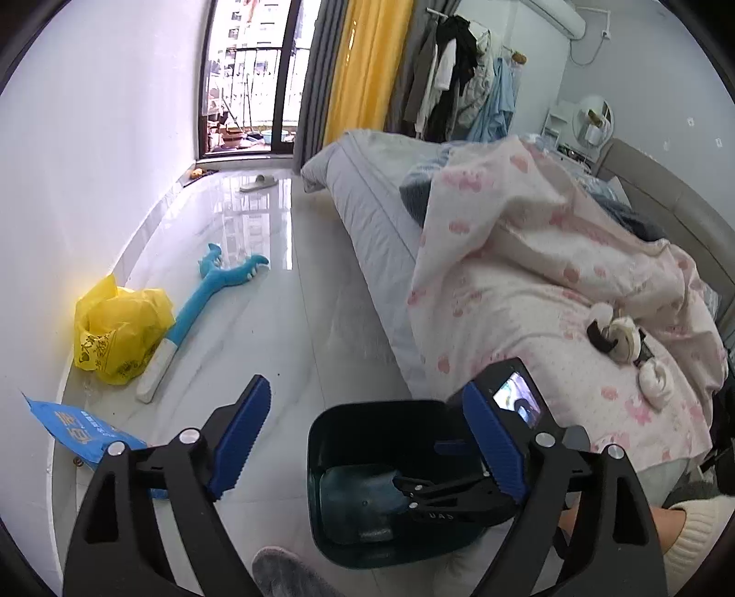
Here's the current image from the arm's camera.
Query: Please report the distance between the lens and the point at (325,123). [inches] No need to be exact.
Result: Maybe 59 inches.
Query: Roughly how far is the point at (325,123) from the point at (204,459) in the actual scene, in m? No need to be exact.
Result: About 1.87 meters apart.
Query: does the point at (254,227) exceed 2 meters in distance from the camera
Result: No.
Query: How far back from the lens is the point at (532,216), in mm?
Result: Roughly 337 millimeters from the viewpoint.
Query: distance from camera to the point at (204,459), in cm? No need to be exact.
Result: About 7 centimeters.
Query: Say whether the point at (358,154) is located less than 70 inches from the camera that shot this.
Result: Yes.
